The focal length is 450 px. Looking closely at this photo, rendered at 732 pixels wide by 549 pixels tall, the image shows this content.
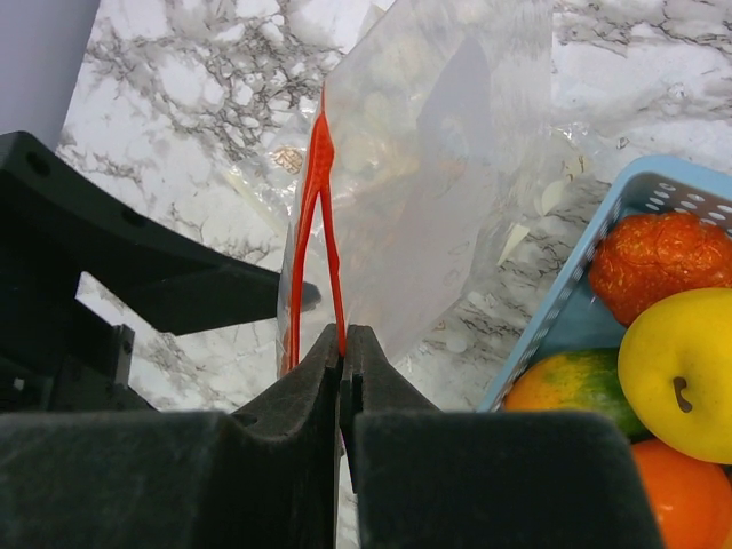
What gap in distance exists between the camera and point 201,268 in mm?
167

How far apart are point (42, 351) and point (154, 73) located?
49.1 centimetres

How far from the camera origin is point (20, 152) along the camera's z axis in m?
0.131

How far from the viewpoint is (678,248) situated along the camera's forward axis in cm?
24.1

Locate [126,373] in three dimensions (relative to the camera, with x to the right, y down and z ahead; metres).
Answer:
(-0.100, 0.040, 0.185)

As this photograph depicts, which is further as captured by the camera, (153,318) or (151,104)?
(151,104)

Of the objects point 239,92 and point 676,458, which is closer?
point 676,458

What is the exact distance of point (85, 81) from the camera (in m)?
0.582

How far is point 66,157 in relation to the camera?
1.949 feet

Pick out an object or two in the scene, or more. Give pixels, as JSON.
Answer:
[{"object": "zipper", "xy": [320, 158]}, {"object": "clear zip-top bag", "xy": [446, 172]}]

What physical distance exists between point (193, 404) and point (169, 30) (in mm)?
426

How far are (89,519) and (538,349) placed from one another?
33.2cm

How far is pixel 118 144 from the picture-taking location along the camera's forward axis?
0.549 m

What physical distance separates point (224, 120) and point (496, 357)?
0.362m

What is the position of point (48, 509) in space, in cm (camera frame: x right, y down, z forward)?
(-2.2, 1.6, 3.0)

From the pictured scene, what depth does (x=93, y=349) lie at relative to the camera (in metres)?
0.180

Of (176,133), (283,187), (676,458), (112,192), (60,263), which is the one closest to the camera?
(60,263)

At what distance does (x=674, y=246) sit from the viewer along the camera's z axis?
0.795ft
